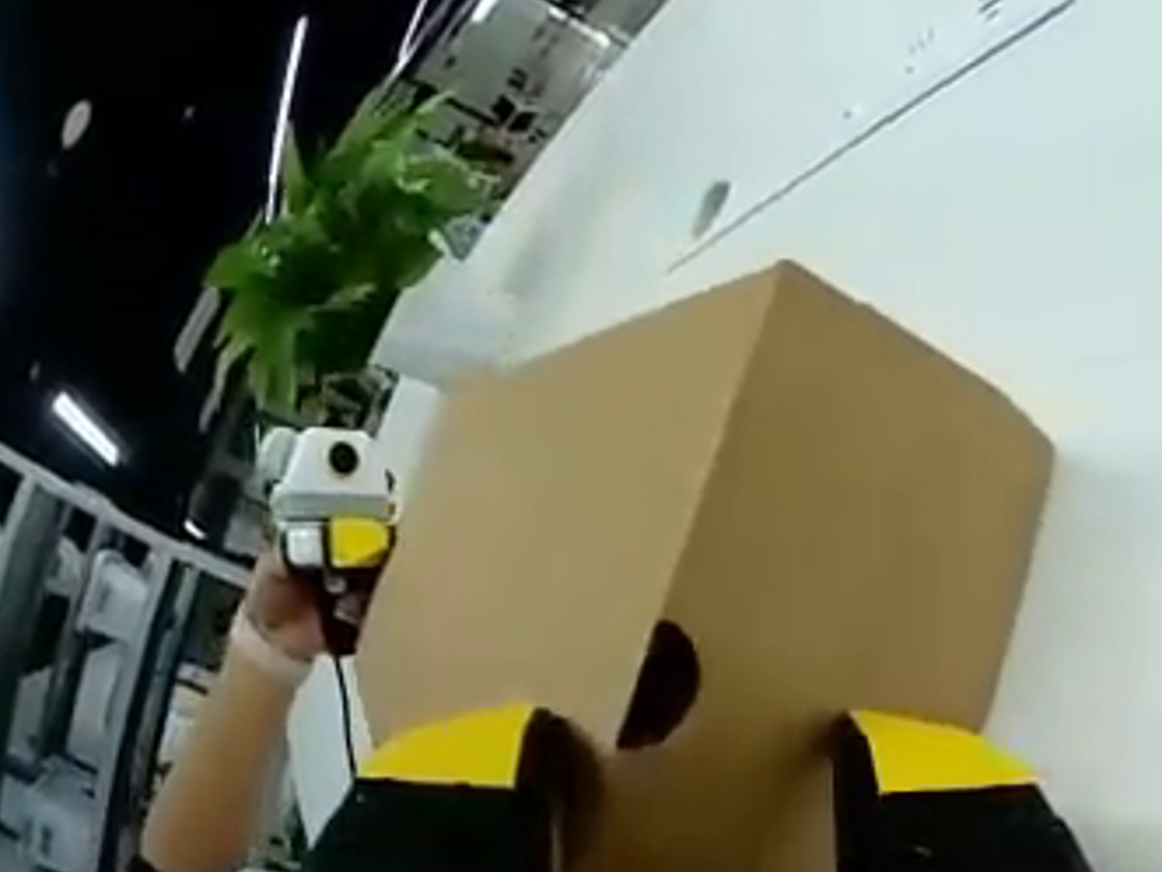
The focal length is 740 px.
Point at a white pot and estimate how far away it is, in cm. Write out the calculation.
Pixel: (449, 327)
Opposite edges: (424, 384), (477, 277)
Size in pixels = √((477 − 424)² + (384 − 277)²) = 119 px
True size ≈ 12.9 cm
Depth = focal length × true size / size in pixels = 740 × 12.9 / 119 = 80.2 cm
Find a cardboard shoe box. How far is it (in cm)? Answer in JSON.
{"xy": [736, 520], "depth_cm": 10.7}
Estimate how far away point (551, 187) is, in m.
1.01
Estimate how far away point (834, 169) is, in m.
0.33
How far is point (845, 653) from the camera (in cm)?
11.2
